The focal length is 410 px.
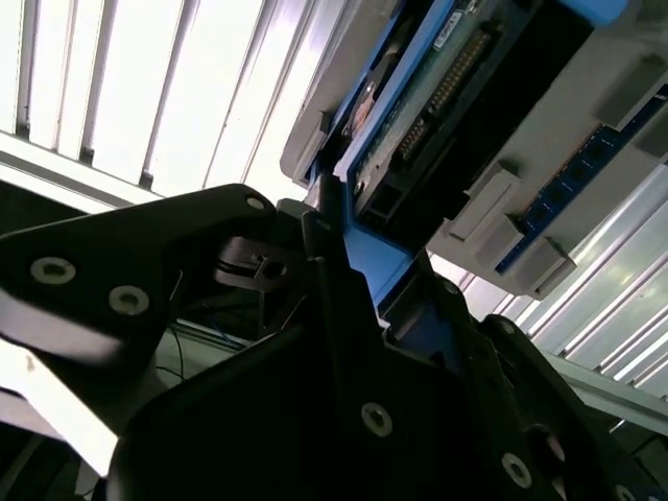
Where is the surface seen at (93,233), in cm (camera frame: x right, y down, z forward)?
(-4.5, -0.3, 7.8)

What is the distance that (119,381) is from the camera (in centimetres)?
6.6

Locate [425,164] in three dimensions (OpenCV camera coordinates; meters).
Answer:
(0.025, -0.022, 0.111)

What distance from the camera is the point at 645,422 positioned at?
38.9cm

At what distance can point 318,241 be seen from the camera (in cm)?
10.4

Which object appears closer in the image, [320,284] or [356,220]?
[320,284]

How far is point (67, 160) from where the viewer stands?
0.268 metres

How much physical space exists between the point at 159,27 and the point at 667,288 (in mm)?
393

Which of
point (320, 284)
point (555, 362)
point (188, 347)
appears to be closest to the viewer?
point (320, 284)

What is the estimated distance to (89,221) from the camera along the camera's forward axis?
0.080 meters

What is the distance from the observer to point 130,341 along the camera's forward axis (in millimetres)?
64

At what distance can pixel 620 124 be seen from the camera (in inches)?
8.76

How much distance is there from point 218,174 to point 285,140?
0.051 metres

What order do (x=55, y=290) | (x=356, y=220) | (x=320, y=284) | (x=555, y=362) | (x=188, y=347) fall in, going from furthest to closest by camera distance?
(x=188, y=347), (x=555, y=362), (x=356, y=220), (x=320, y=284), (x=55, y=290)

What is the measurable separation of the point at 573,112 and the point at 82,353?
26.4 cm

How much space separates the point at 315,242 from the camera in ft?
0.338

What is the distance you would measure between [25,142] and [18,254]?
25.4cm

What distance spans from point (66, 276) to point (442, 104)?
3.60 inches

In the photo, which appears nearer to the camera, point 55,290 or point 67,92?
point 55,290

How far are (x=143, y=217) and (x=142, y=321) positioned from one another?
30mm

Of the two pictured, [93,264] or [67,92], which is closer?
[93,264]

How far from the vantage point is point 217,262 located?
0.104 metres

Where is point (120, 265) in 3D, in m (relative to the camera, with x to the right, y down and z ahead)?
(-0.038, 0.003, 0.073)
